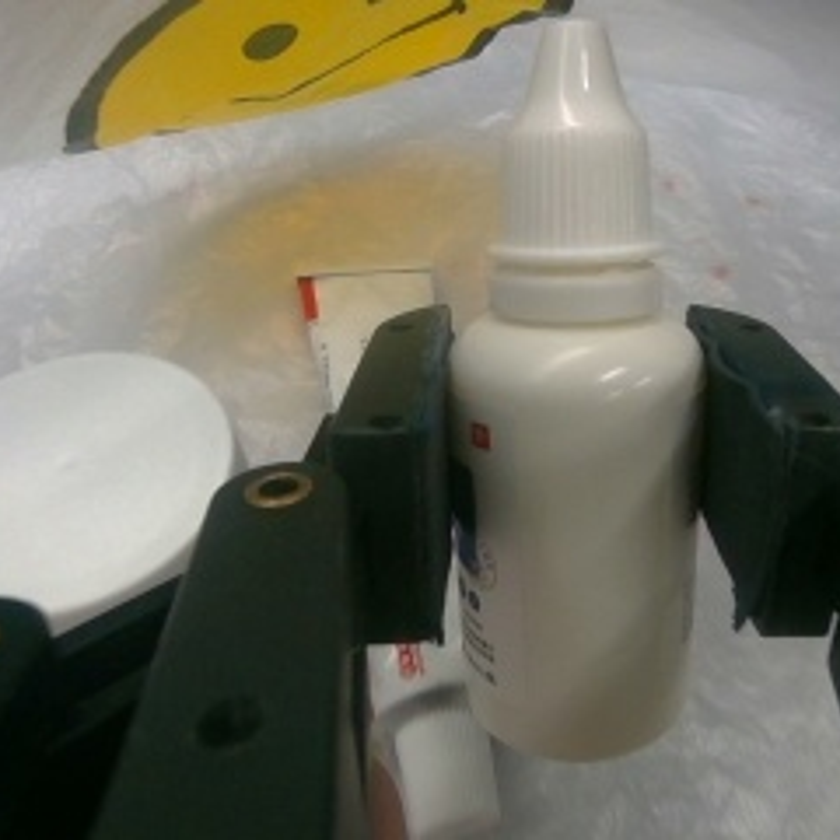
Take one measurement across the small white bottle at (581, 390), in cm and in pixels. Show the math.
Actual span ≈ 3.1 cm
Opposite edges: (453, 390), (698, 390)
Span in pixels = 698 - 453 = 245 px
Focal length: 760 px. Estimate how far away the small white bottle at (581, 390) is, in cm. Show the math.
Depth = focal length * actual span / span in pixels = 760 * 3.1 / 245 = 9.6 cm
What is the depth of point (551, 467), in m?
0.092
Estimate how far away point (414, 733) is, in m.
0.118
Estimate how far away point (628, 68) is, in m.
0.265
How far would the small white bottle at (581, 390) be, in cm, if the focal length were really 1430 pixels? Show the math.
Depth = focal length * actual span / span in pixels = 1430 * 3.1 / 245 = 18.1 cm
